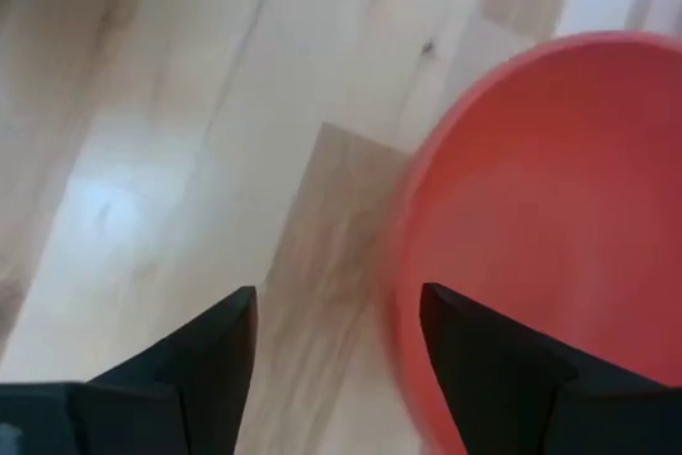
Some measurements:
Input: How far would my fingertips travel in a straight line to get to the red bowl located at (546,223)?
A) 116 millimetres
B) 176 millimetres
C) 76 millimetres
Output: A
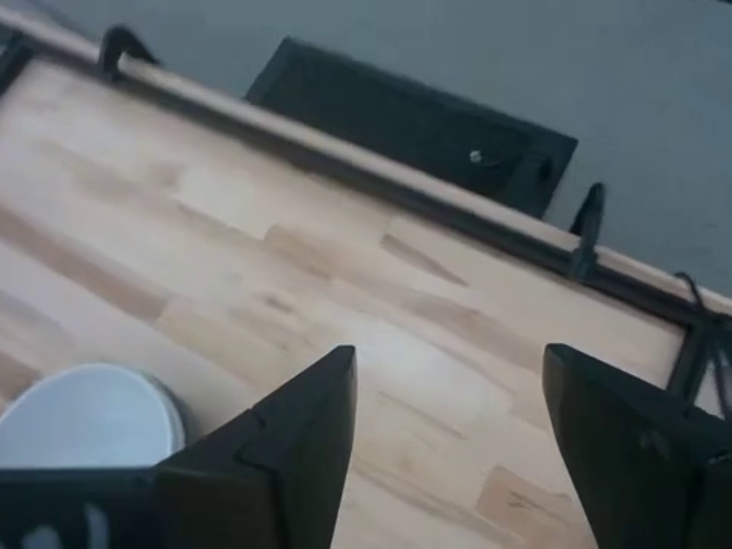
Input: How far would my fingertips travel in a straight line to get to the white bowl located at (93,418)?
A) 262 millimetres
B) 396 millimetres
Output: B
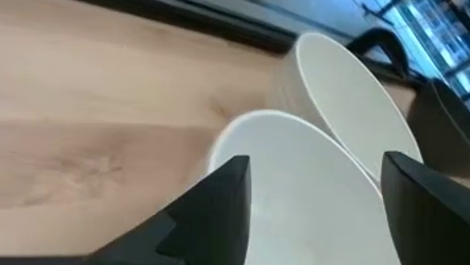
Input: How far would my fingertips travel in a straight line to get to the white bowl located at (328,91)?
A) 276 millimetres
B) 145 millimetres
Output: A
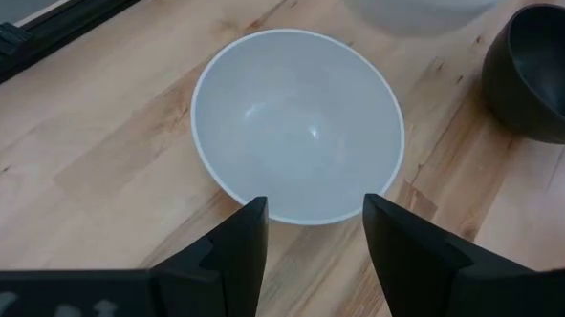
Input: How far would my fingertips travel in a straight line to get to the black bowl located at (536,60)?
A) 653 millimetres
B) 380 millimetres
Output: B
